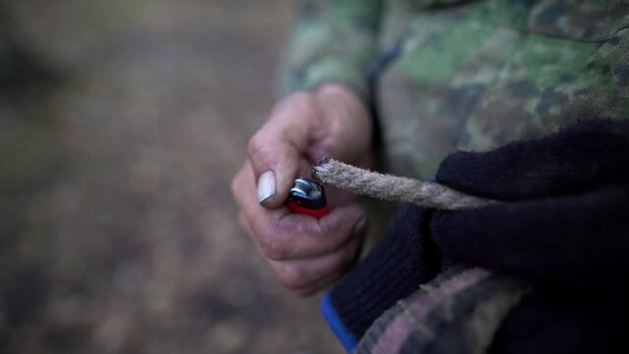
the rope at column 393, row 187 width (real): 1.0 cm
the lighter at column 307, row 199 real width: 2.2 cm
